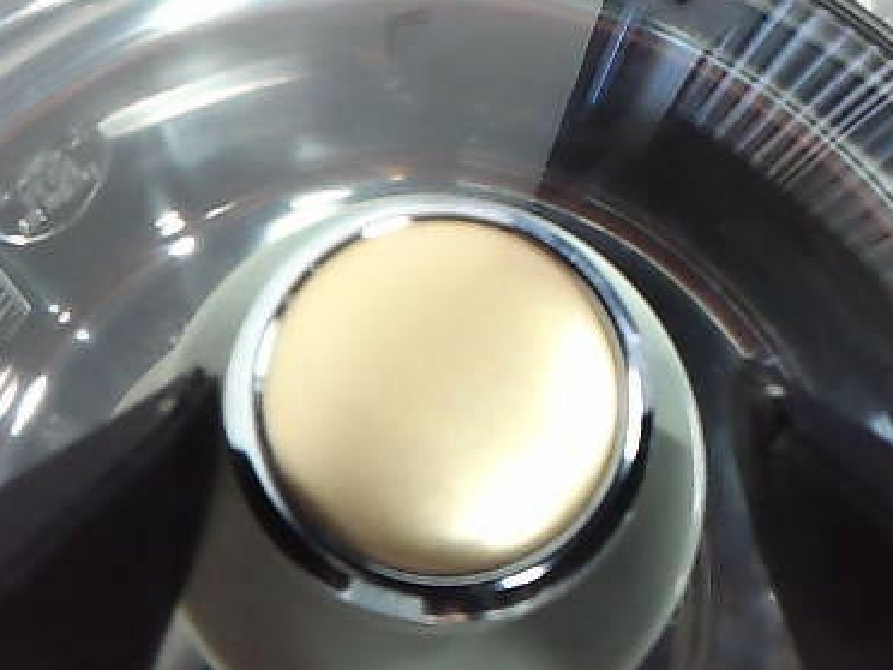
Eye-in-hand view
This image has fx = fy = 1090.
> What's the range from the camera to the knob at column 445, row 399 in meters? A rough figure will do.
0.12 meters.
